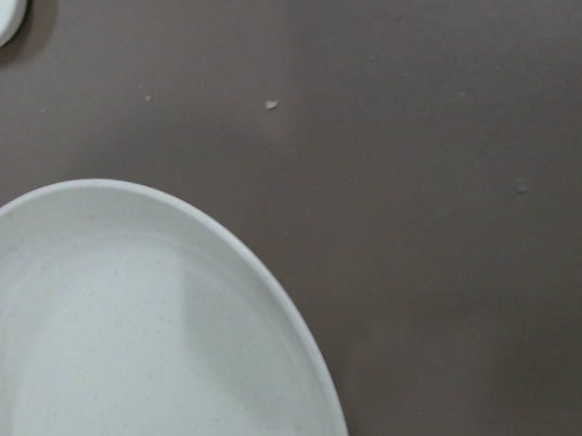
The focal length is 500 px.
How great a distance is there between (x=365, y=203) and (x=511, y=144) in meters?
0.070

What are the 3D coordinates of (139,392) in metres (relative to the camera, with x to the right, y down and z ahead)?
(-0.057, 0.066, 0.190)

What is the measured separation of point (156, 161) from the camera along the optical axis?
0.287 m

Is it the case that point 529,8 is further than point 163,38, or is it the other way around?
point 163,38

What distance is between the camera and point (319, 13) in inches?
9.91

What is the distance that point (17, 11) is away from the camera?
12.54 inches

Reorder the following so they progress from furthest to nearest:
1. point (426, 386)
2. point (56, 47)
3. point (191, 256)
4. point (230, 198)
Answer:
point (56, 47), point (230, 198), point (426, 386), point (191, 256)

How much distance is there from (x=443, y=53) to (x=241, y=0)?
11.2 cm

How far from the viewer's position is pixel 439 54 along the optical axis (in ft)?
0.753

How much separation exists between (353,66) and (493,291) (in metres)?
0.125

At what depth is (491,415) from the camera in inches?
8.66

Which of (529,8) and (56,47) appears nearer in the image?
(529,8)

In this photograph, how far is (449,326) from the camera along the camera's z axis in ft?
0.746

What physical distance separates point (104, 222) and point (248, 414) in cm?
8.8

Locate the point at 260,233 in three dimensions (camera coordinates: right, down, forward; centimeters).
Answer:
(-1.6, 0.8, 26.3)

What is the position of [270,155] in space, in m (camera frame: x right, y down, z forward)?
(-0.011, -0.033, 0.261)

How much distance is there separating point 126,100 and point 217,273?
0.161m

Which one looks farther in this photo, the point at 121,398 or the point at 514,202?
the point at 514,202

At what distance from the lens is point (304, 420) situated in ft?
0.556

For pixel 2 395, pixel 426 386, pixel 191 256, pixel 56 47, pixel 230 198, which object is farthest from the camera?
pixel 56 47

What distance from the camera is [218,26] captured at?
0.897 ft

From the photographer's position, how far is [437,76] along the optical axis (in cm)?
23.0

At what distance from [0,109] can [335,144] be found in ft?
0.757
